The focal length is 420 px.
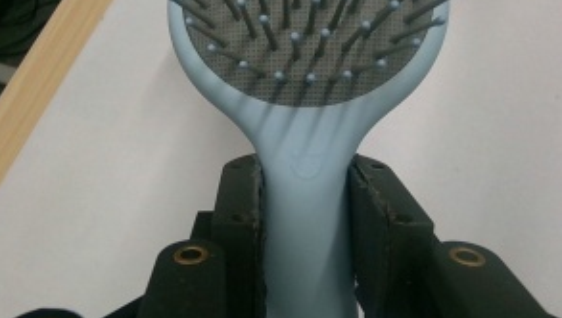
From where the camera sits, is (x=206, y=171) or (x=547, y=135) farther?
(x=206, y=171)

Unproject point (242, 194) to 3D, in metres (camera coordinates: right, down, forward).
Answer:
(-0.008, 0.007, 0.086)

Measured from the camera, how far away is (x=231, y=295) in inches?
3.03

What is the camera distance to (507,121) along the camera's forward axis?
25.3 cm

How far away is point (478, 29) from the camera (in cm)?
28.1

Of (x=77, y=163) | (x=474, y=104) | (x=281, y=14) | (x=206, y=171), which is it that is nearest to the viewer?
(x=281, y=14)

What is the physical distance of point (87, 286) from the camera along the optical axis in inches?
11.19

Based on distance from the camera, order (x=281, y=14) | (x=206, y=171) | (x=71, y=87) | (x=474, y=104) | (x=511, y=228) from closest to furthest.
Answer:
1. (x=281, y=14)
2. (x=511, y=228)
3. (x=474, y=104)
4. (x=206, y=171)
5. (x=71, y=87)

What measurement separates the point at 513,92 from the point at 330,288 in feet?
0.732

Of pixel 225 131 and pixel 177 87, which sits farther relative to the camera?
pixel 177 87

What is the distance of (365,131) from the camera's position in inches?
3.96

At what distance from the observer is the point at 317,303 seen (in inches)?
3.58

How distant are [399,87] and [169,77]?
0.880ft

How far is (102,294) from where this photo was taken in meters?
0.279

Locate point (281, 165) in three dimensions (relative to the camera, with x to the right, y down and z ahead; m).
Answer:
(0.000, 0.002, 0.097)

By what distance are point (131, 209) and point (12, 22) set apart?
168.0cm

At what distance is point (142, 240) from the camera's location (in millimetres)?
286

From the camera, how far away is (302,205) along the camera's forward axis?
0.095 m

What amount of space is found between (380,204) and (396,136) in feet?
0.636

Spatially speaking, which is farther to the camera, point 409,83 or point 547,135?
point 547,135

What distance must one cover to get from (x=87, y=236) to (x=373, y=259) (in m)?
0.273

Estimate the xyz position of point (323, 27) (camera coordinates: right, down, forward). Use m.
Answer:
(0.010, -0.030, 0.097)

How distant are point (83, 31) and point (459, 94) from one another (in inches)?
14.24
